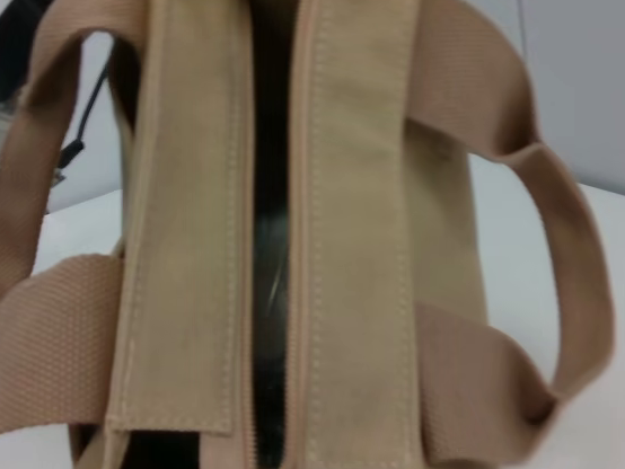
Operator: how far away is the surface at [580, 465] from the camera in this shot
Robot: 0.330m
Operator: What's the camera's distance to the surface at [526, 342]?
Robot: 0.424m
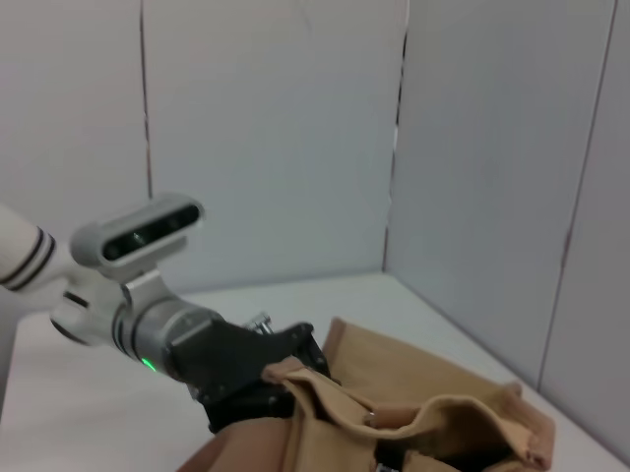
Operator: how far away is the surface at [478, 185] from the camera in this shot
Robot: 0.820m
Operator: What's the camera's distance to the surface at [607, 412]?
Robot: 0.647m
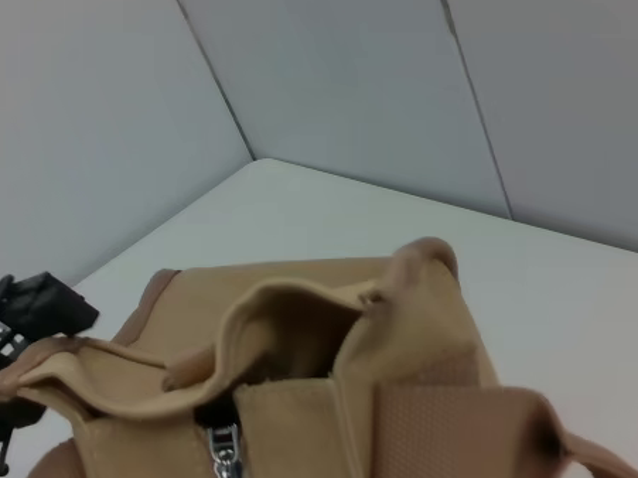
Operator: how far away is the surface at [186, 208] from the camera in this shot
Robot: 0.994m
Operator: What's the camera's distance to the surface at [111, 282]?
Robot: 0.908m
